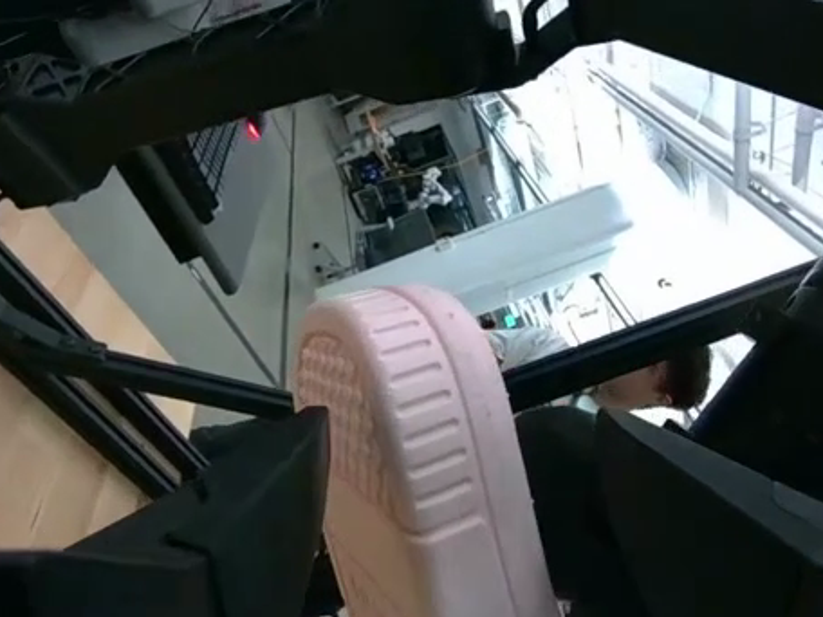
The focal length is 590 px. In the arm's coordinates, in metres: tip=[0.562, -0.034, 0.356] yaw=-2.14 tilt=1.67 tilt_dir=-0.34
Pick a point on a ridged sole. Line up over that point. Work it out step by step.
Ridged sole: pixel (425, 415)
Going straight down, the gripper lands at: (384, 466)
Gap right in the picture: about -0.007 m (measured in the arm's xy plane; from this camera angle, the point appears right of the landing spot)
Gap up in the picture: about -0.008 m (measured in the arm's xy plane; from this camera angle, the point appears above the landing spot)
Picture right, in the arm's axes = (cos(yaw), sin(yaw)) = (cos(-2.14), sin(-2.14)) = (-0.539, -0.842)
Picture up, in the arm's axes = (-sin(yaw), cos(yaw)) = (0.842, -0.539)
Move = gap right * picture right + gap up * picture up = -0.007 * (-0.539, -0.842) + (-0.008) * (0.842, -0.539) = (-0.003, 0.010) m
Target = tip + move = (0.562, -0.034) + (-0.003, 0.010) = (0.559, -0.024) m
Distance to move = sqrt((-0.003)^2 + 0.010^2) = 0.010 m
Already lined up (within 0.02 m)? 0.010 < 0.02, so yes
